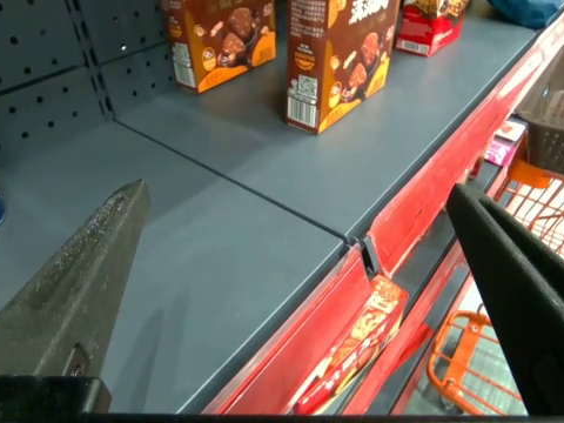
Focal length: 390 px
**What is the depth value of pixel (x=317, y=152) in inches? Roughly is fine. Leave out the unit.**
13

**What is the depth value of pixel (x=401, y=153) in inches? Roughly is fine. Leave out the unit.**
12

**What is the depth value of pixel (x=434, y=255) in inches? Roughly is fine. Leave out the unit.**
30

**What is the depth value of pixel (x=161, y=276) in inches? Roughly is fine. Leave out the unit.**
9

